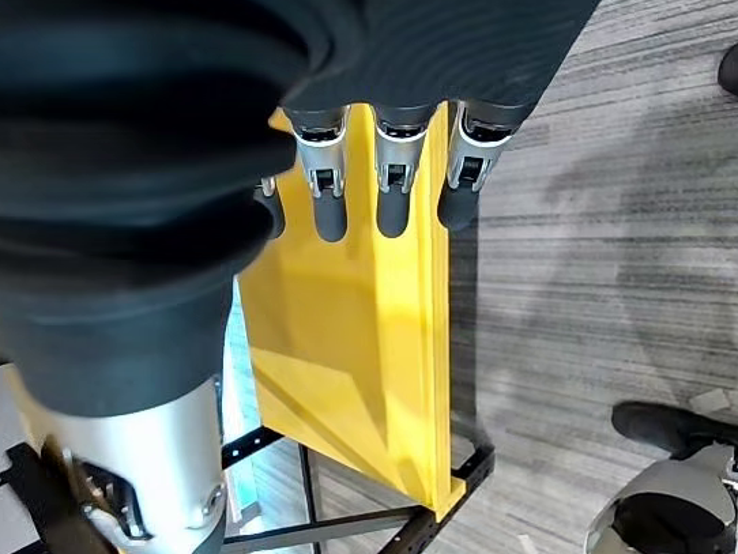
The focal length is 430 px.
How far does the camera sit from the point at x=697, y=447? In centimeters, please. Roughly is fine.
50 cm

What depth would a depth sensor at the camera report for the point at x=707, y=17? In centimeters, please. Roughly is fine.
49 cm

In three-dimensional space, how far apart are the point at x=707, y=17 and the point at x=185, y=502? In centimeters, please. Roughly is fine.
67 cm

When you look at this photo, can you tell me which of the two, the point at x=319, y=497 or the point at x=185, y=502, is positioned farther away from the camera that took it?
the point at x=319, y=497

